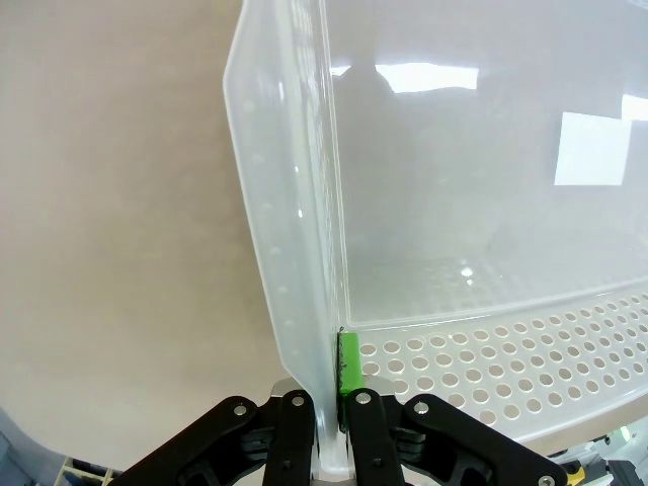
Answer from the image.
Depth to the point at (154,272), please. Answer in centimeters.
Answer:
17.7cm
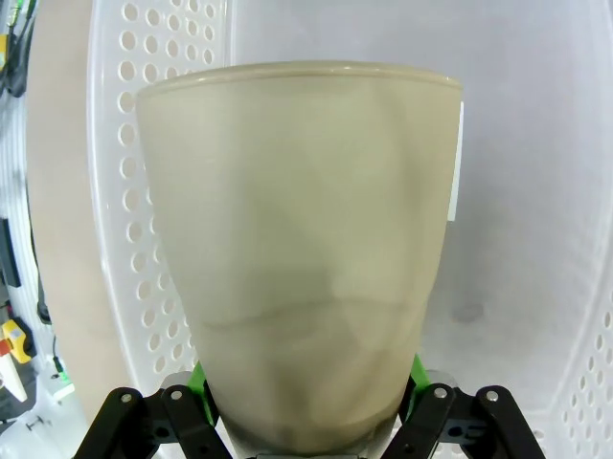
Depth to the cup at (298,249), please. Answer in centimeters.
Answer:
6.3cm
